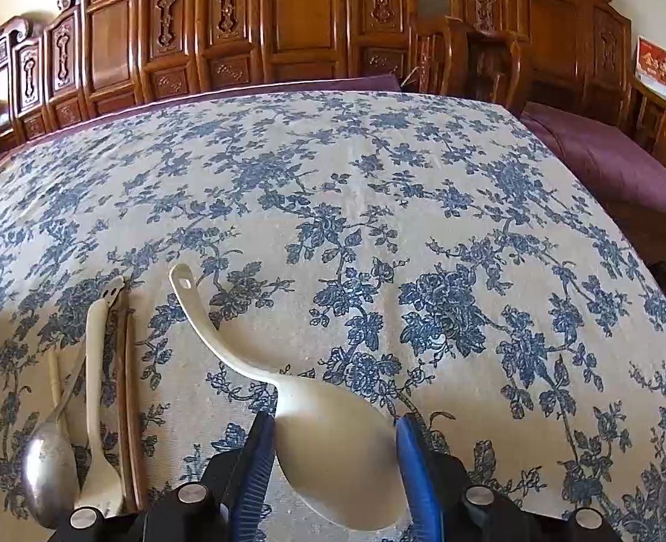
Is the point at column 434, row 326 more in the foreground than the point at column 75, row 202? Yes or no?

Yes.

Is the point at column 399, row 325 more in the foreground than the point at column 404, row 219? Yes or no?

Yes.

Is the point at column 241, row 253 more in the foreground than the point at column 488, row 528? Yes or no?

No.

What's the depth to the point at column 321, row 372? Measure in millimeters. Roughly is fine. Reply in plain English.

166 mm from the camera.

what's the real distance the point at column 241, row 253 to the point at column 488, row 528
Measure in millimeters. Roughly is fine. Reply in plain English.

Looks like 208 mm.

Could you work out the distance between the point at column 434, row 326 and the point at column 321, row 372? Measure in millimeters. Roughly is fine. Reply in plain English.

Approximately 63 mm.

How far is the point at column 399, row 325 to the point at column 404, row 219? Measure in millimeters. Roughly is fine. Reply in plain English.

Estimated: 98 mm.

